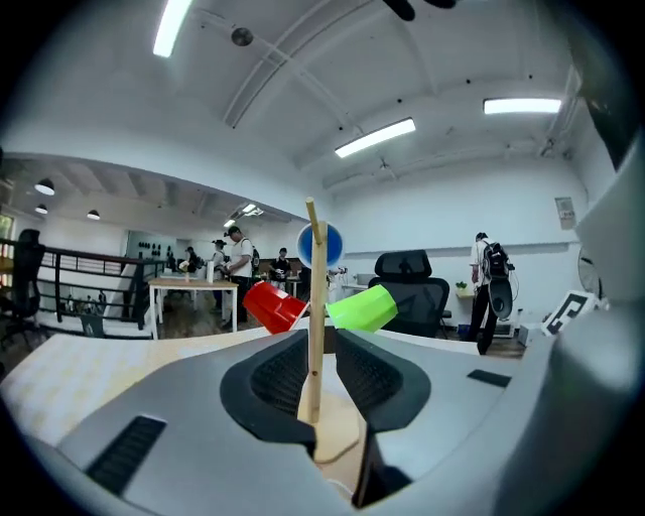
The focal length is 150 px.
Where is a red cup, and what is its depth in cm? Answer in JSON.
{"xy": [269, 305], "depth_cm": 18.7}
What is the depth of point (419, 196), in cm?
285.7
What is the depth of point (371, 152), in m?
2.747
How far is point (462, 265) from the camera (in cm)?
233.9
